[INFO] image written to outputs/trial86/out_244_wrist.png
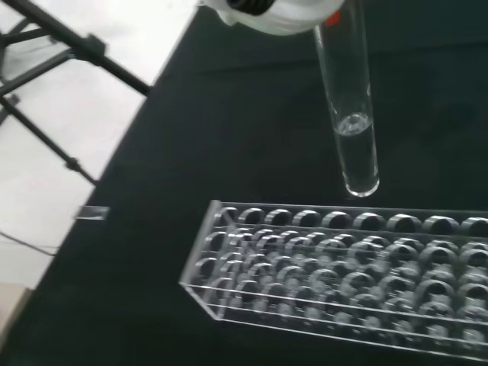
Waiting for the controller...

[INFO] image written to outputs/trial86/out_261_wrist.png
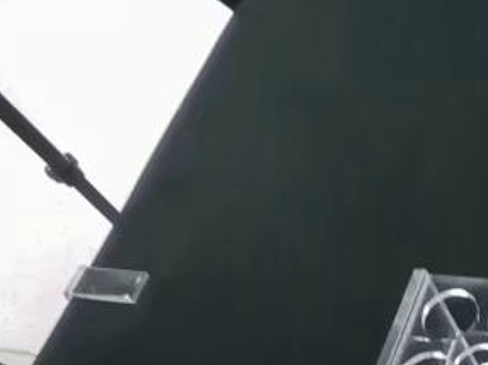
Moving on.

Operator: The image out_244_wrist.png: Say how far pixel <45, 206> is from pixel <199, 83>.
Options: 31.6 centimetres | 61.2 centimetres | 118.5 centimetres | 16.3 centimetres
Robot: 118.5 centimetres
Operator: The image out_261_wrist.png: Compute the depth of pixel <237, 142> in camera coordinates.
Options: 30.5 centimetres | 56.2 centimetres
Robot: 56.2 centimetres
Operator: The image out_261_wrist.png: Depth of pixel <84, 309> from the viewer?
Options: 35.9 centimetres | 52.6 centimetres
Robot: 52.6 centimetres
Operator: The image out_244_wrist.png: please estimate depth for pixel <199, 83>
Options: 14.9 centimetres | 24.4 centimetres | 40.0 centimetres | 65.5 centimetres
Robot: 65.5 centimetres
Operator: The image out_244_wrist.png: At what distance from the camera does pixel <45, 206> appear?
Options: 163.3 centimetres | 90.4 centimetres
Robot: 163.3 centimetres
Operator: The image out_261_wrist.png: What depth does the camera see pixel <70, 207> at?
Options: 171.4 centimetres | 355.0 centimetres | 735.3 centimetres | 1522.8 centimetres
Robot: 171.4 centimetres
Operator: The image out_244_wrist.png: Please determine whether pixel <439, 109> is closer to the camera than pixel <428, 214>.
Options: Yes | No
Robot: No
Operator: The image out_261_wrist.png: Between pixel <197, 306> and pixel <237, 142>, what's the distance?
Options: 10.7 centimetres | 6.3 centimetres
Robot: 10.7 centimetres
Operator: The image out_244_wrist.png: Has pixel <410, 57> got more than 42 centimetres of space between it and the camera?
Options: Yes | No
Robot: Yes
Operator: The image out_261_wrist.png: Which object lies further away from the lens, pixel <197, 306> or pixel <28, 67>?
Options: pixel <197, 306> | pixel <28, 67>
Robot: pixel <28, 67>
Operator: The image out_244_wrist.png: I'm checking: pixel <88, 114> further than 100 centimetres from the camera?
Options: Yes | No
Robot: Yes
